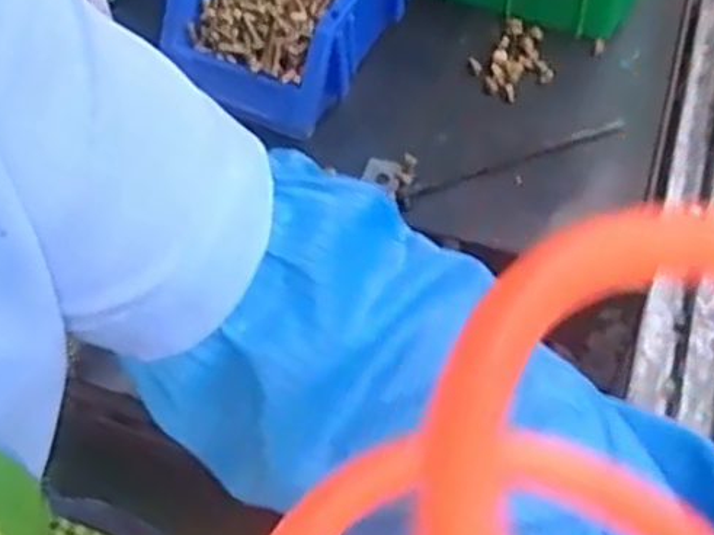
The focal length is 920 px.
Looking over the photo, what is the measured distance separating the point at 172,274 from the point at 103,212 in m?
0.027

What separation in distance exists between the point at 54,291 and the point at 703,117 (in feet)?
1.392

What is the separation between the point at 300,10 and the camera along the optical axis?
52.4cm

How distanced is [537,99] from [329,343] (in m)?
0.316

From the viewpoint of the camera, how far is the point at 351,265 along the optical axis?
29.4 cm

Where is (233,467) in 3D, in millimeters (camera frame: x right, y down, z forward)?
(-41, 65, 305)

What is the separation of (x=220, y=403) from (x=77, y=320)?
0.052 metres

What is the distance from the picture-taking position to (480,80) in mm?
554

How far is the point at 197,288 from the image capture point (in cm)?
26.9

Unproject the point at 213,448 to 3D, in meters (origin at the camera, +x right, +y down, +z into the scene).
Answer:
(-0.047, 0.059, 0.303)

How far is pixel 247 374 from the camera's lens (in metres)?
0.281

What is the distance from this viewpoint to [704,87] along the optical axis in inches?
22.01

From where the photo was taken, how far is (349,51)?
1.711 ft

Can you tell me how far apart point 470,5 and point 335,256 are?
36.0cm

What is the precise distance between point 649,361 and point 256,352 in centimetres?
25.7

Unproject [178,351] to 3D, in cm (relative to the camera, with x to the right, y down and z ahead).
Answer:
(-5.5, 2.5, 28.1)

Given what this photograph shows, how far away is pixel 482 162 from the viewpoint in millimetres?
521

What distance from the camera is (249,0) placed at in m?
0.535
